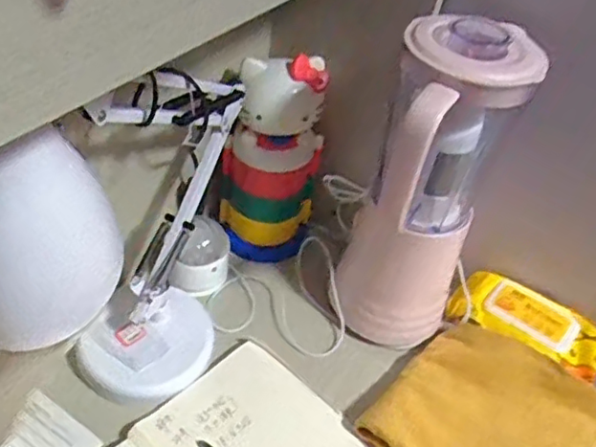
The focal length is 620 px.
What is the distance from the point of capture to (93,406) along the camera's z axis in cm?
60.3

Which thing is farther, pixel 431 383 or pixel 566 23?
pixel 431 383

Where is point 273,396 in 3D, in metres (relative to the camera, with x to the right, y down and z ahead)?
(-0.026, 0.179, 0.635)

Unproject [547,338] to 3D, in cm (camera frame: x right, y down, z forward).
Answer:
(27.4, 12.7, 69.5)

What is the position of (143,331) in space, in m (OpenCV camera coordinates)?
(-0.165, 0.116, 0.652)

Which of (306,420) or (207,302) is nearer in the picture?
(306,420)

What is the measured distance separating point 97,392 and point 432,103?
0.423 m

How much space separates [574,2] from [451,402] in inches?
15.74

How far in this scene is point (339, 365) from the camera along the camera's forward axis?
71.6cm

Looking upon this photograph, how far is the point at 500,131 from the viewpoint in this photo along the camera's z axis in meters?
0.709

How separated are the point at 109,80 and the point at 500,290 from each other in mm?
586

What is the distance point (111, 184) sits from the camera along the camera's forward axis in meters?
0.602

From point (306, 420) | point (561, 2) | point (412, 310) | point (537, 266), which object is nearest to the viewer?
point (561, 2)

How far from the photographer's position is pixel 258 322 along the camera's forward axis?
72.6 cm

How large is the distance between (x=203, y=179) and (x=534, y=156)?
1.265ft

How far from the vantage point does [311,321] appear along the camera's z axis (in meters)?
0.738

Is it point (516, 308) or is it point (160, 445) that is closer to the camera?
point (160, 445)

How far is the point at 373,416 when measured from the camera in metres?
0.610

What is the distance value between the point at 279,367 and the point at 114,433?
0.596 feet

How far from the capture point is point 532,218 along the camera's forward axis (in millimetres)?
775

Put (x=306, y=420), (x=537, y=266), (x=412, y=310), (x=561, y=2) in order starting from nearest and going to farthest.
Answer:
(x=561, y=2) < (x=306, y=420) < (x=412, y=310) < (x=537, y=266)

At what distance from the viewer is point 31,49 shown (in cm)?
22.8

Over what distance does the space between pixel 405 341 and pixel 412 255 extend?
11.5 centimetres
